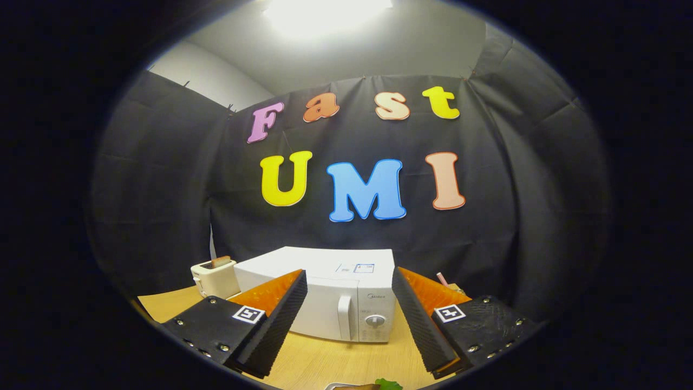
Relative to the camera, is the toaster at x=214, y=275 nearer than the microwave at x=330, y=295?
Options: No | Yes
No
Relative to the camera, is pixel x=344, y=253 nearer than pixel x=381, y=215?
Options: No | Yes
Yes
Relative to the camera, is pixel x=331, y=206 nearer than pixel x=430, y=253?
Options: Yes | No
No
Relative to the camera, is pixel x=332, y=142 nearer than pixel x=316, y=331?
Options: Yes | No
No
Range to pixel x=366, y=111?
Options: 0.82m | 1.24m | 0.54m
0.82m
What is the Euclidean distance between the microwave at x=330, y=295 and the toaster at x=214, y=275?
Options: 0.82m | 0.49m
0.49m
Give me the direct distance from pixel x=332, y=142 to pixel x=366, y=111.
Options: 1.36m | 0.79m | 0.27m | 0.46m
0.27m
